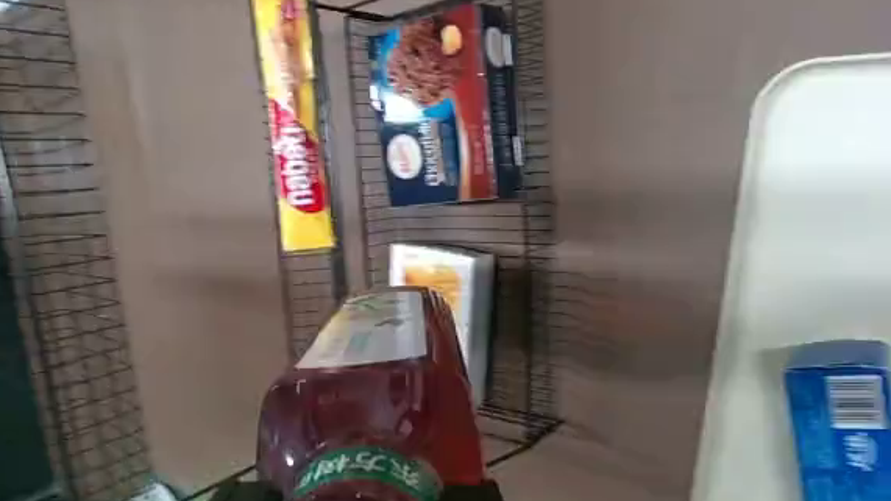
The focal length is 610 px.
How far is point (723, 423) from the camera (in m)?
0.48
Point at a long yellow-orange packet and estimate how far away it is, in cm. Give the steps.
Pixel: (286, 108)
Edges: (268, 106), (315, 100)
Span in the image = sqrt((315 - 268)^2 + (106 - 100)^2) = 47 px
True span ≈ 3.2 cm
Distance = focal length * true span / span in the image = 610 * 3.2 / 47 = 41.5 cm
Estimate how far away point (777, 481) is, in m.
0.46
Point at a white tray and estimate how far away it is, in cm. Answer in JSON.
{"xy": [784, 217], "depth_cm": 42.0}
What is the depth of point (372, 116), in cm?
64.0
